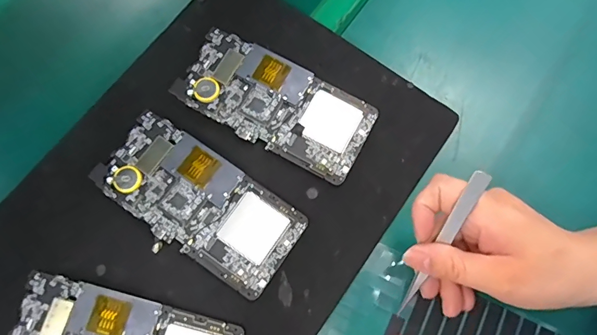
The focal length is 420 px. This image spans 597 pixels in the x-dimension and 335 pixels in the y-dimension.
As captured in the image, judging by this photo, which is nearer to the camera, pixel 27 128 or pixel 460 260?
pixel 460 260

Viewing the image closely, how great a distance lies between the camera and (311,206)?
321mm

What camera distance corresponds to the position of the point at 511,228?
0.811 ft

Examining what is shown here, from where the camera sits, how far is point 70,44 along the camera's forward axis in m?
0.775

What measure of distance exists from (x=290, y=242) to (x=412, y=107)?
0.491ft

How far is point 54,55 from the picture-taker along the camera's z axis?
75.8 centimetres

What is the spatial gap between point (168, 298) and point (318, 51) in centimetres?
22.9

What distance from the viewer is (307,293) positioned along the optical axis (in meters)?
0.306

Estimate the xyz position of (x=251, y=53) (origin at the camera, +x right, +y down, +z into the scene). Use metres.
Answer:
(-0.038, -0.094, 0.341)

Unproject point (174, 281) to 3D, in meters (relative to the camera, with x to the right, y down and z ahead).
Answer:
(-0.090, 0.083, 0.303)

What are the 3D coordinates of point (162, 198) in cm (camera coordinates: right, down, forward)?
(-10.2, 2.3, 31.3)

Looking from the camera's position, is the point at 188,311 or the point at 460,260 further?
the point at 188,311

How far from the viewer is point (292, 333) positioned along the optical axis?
0.299 meters

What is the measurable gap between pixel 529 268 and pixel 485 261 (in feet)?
0.076

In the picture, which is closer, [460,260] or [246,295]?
[460,260]

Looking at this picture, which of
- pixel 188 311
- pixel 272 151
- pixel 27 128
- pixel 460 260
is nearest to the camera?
pixel 460 260

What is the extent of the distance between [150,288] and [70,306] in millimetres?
53

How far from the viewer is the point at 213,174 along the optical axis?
0.316 m

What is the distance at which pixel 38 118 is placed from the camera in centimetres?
74.1

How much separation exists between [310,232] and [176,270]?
0.335ft

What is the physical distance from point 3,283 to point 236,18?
0.266 m

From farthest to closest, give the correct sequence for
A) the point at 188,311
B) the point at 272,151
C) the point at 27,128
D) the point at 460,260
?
the point at 27,128, the point at 272,151, the point at 188,311, the point at 460,260

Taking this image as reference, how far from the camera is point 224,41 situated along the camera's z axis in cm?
34.5
